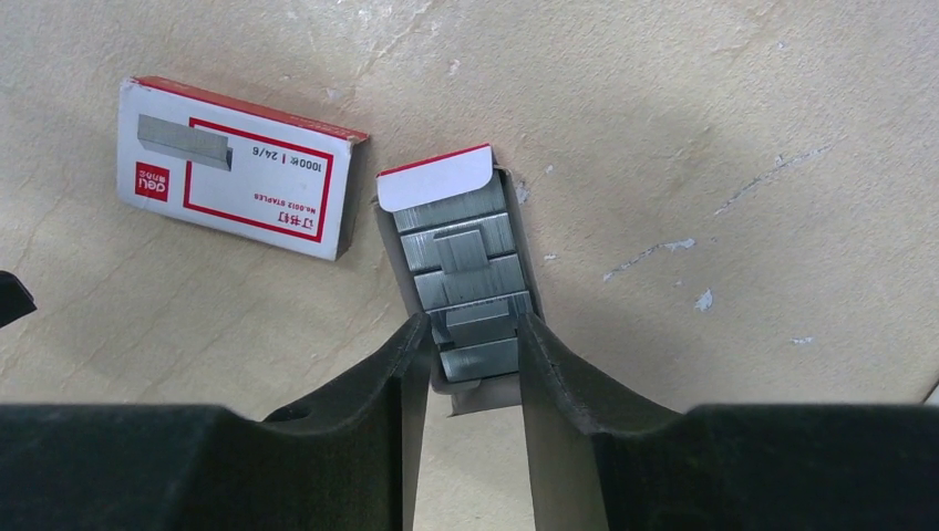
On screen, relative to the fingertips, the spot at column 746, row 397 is lower.
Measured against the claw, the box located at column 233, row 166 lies left.
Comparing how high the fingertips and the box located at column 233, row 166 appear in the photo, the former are lower.
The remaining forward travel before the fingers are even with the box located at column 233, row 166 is 3.0 cm.
